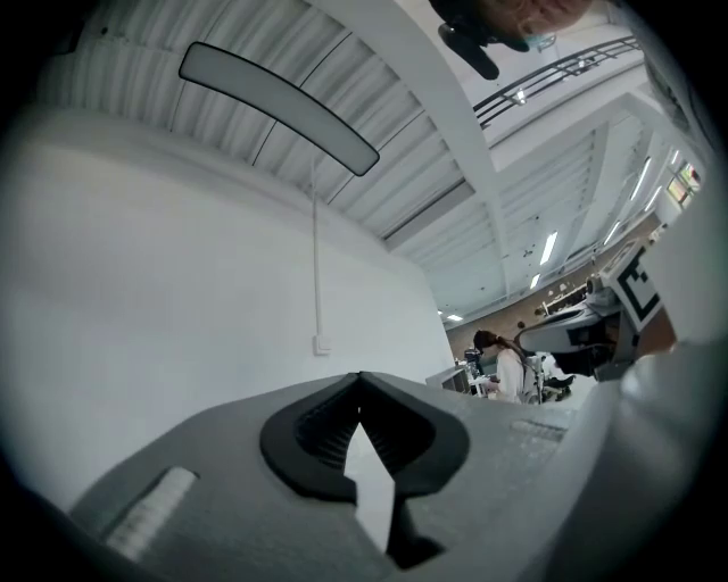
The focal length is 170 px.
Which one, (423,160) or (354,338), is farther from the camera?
(423,160)

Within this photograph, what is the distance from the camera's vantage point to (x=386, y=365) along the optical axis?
1082mm

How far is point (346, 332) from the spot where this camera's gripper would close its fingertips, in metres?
0.894

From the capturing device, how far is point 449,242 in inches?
89.64

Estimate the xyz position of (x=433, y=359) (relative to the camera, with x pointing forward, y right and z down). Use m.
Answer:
(1.622, 0.736, 0.728)

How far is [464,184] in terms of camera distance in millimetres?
1431

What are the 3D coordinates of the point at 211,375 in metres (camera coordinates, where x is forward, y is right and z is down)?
(0.431, -0.511, 0.293)

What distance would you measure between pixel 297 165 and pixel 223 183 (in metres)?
0.588

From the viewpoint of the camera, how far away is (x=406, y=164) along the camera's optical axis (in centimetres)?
125.5

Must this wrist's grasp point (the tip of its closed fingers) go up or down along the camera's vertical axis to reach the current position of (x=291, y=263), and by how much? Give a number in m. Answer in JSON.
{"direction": "up", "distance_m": 0.200}

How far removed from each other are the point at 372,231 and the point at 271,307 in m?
1.501

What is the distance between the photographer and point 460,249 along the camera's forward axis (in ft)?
8.035

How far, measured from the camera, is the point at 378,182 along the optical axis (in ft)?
4.514

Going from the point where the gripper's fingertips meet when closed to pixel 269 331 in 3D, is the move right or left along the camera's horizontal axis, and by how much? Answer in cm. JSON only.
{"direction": "left", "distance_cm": 40.3}

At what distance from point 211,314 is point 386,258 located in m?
1.632

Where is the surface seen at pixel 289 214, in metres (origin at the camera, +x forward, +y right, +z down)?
(1.079, -0.503, -0.519)

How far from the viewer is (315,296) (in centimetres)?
93.7

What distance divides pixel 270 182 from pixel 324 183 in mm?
453

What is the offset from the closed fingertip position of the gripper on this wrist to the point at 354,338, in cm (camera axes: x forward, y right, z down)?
(88.9, -5.7, 23.9)

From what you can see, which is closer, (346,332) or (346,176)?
(346,332)

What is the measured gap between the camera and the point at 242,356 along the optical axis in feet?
1.781

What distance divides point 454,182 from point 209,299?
2097 mm

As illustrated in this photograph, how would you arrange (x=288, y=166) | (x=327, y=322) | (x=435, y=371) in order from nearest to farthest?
1. (x=327, y=322)
2. (x=288, y=166)
3. (x=435, y=371)

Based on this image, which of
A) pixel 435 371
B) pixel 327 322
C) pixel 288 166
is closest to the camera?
pixel 327 322

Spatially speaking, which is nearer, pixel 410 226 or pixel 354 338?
pixel 354 338

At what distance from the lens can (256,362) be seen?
0.570 metres

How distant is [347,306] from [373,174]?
1.134m
